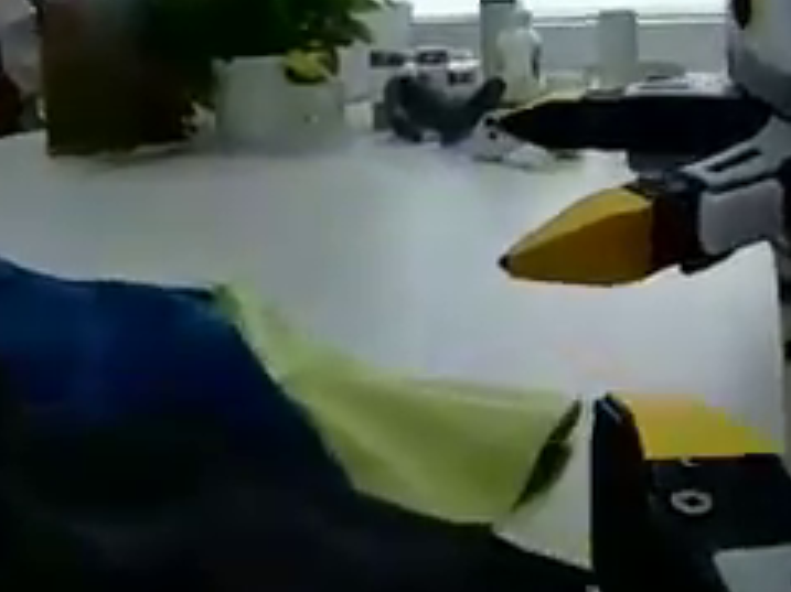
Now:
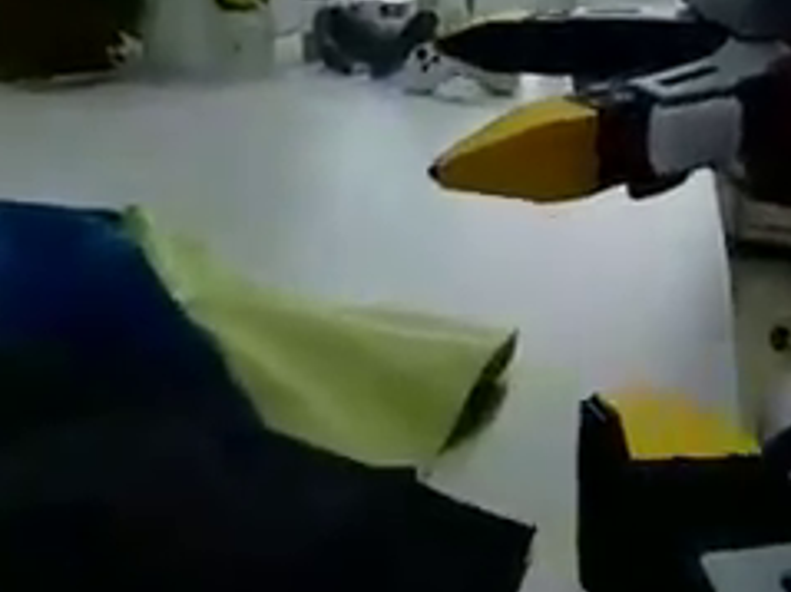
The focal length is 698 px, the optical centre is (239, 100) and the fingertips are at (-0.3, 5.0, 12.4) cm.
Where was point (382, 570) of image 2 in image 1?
out of view
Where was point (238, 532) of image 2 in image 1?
[337, 584]
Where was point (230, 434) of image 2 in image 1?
[325, 500]
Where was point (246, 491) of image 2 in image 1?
[339, 548]
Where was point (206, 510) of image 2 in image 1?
[309, 567]
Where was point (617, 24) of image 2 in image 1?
[669, 100]
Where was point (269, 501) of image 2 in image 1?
[358, 555]
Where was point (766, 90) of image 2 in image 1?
out of view
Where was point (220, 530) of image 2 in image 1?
[321, 583]
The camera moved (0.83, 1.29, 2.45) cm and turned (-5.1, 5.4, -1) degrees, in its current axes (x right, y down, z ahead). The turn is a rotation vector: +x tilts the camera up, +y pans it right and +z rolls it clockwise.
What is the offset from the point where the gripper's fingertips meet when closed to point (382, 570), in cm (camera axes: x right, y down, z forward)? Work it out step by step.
In image 1: out of view, so can't triangulate
Depth ≈ 13.0 cm
Right of the camera ≈ 3.3 cm
Down from the camera ≈ 10.7 cm
From the fingertips = (right, down, depth) - fingertips = (3.3, 10.7, 13.0) - (-0.3, 5.0, 12.4) = (3.6, 5.7, 0.6) cm
Between the fingers? no
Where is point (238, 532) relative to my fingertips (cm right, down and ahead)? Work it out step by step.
In image 1: (337, 584)
Lens distortion: too large to triangulate
Depth ≈ 14.1 cm
Right of the camera ≈ 0.0 cm
Down from the camera ≈ 10.1 cm
From the fingertips = (right, down, depth) - fingertips = (0.0, 10.1, 14.1) - (-0.3, 5.0, 12.4) = (0.3, 5.1, 1.7) cm
Between the fingers? no
